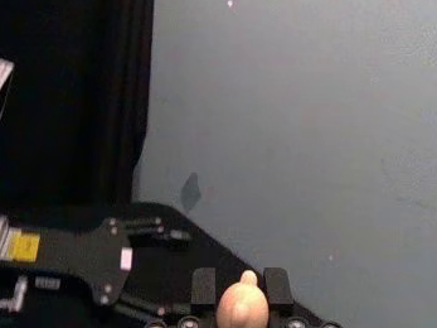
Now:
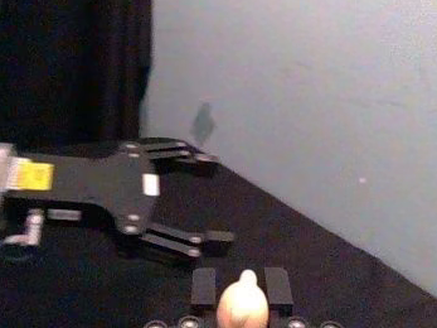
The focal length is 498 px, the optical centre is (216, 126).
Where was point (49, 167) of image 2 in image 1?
[37, 239]
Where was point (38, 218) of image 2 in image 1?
[24, 286]
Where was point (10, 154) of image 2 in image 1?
[4, 227]
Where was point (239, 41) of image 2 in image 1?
[226, 118]
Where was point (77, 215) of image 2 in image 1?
[57, 283]
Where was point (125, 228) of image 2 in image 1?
[99, 299]
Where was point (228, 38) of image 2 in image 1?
[216, 115]
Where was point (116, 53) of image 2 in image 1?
[113, 121]
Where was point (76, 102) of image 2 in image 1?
[72, 165]
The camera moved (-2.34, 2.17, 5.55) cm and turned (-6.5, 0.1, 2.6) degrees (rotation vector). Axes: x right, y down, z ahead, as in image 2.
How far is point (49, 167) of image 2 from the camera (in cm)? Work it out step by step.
In image 1: (37, 239)
Lens distortion: small
Corrected for the turn = (37, 239) rotated by (6.5, -0.1, -2.6) degrees = (44, 189)
Shift in y = 189 - 167 = 22 px
Pixels from centre = 189 - 126 = 63 px
Depth = (focal length × move down - pixels from centre × move ahead) / shift = (498 × 2.17 - 63 × 5.55) / 22 = (1080.66 - 349.65) / 22 = 731.01 / 22 = 33.2 cm
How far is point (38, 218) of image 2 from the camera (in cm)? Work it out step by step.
In image 1: (24, 286)
Lens distortion: small
Corrected for the turn = (24, 286) rotated by (6.5, -0.1, -2.6) degrees = (35, 234)
Shift in y = 234 - 218 = 16 px
Pixels from centre = 234 - 126 = 108 px
Depth = (focal length × move down - pixels from centre × move ahead) / shift = (498 × 2.17 - 108 × 5.55) / 16 = (1080.66 - 599.4) / 16 = 481.26 / 16 = 30.1 cm
